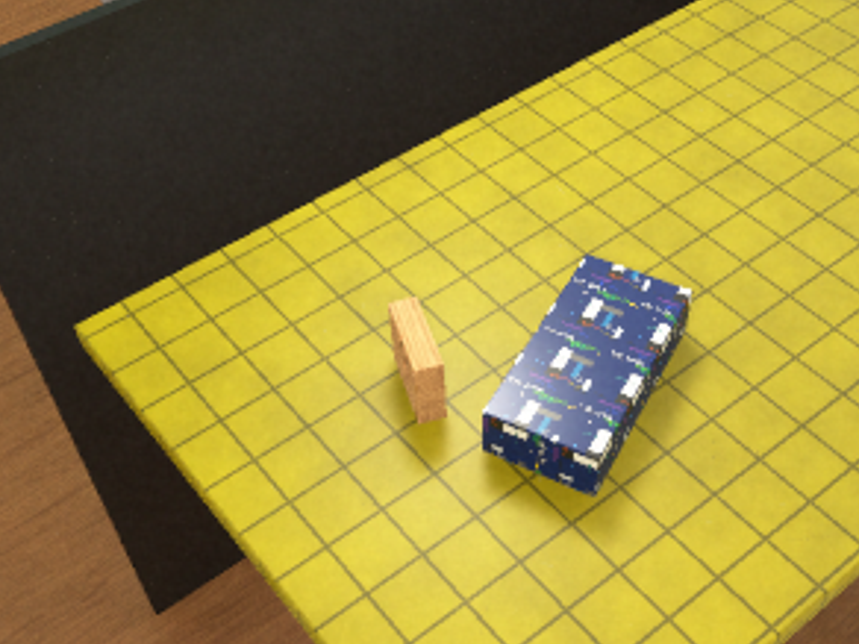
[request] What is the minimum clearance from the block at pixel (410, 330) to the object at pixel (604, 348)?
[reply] 44 mm.
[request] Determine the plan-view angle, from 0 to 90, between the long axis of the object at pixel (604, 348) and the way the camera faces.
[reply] 33 deg.
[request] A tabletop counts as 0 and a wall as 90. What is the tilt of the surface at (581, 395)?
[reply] 0 deg.
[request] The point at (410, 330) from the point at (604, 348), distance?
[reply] 163 mm.
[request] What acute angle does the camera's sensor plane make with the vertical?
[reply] 48 deg.
